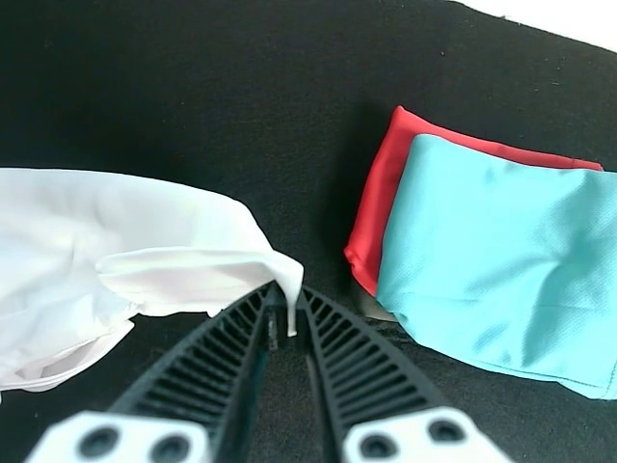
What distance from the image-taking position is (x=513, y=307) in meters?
0.256

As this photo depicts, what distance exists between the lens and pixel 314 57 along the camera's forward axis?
14.68 inches

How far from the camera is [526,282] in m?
0.260

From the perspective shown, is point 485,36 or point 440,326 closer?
point 440,326

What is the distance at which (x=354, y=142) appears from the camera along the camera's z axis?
0.359 metres

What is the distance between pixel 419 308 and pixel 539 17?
311mm

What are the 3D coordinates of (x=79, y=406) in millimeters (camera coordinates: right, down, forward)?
(-153, 125, 301)

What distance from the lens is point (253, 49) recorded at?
370 millimetres

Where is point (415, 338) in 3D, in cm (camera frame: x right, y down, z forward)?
(6.3, 6.5, 25.0)

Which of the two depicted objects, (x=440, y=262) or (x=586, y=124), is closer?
(x=440, y=262)

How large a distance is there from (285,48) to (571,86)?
253mm

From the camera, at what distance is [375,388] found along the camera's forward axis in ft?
0.292

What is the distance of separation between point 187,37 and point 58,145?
0.444 ft

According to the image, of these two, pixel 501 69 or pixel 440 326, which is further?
pixel 501 69

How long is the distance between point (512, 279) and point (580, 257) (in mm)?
41

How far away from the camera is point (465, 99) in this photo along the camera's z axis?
376mm

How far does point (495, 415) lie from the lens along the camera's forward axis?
322 millimetres
